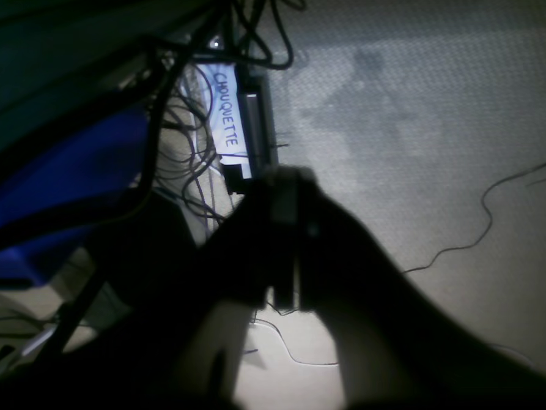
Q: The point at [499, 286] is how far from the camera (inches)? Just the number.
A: 32
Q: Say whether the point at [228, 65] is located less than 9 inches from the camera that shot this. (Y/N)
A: N
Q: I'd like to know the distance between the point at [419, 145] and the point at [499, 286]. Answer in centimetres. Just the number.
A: 46
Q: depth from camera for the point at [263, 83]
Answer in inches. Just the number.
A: 23
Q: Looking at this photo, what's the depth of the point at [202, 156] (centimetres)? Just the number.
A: 64
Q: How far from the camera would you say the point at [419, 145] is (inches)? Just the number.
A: 25
